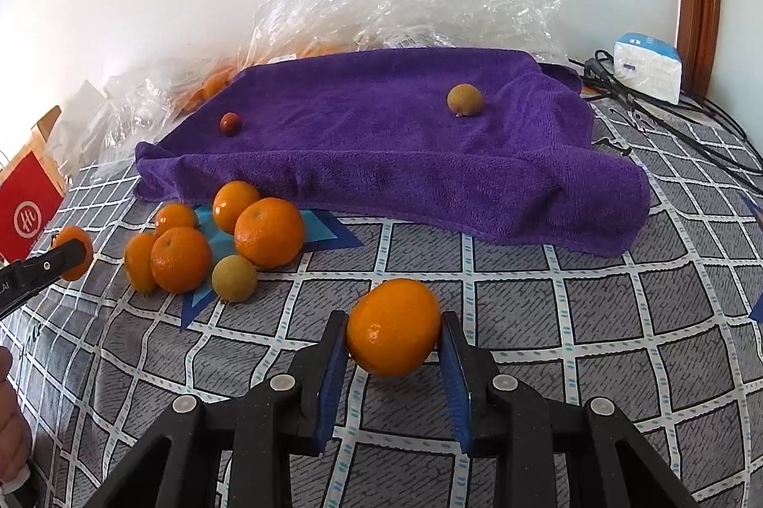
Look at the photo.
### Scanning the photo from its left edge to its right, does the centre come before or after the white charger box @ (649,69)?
before

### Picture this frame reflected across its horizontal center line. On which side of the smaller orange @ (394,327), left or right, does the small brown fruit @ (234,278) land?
left

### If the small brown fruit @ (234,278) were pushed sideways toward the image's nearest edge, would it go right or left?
left

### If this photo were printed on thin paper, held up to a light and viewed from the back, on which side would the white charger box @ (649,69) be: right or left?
left

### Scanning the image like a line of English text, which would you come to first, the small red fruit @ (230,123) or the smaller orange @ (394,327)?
the small red fruit

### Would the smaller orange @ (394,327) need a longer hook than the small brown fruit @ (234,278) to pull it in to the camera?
no

